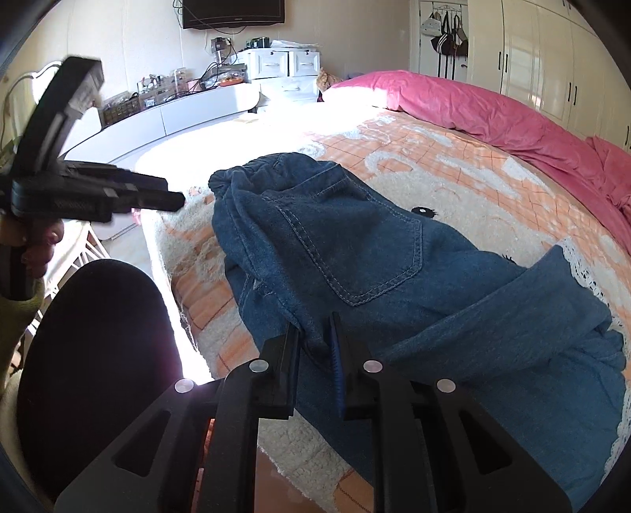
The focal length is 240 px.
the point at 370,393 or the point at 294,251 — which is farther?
the point at 294,251

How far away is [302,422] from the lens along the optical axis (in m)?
0.121

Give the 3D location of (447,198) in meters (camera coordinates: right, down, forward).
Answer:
(0.178, -0.082, 0.281)

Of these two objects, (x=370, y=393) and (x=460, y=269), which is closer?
(x=370, y=393)

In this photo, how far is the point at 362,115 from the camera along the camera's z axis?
0.630 metres

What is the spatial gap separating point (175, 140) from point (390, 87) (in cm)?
77.8

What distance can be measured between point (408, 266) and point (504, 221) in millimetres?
221

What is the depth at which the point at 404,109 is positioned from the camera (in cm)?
71.4

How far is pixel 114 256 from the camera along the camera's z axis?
3.196ft

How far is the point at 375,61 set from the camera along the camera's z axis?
1951 mm

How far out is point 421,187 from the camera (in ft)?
0.977

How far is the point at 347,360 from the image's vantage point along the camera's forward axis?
0.079 meters

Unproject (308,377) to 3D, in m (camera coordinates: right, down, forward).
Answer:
(-0.003, 0.063, 0.120)

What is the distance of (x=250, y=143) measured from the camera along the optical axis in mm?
438

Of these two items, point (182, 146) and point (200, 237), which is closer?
point (200, 237)

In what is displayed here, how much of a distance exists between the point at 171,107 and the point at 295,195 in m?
1.266

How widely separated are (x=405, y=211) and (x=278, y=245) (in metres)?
0.114

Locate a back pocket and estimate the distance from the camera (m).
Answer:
[355,245], 0.163 m
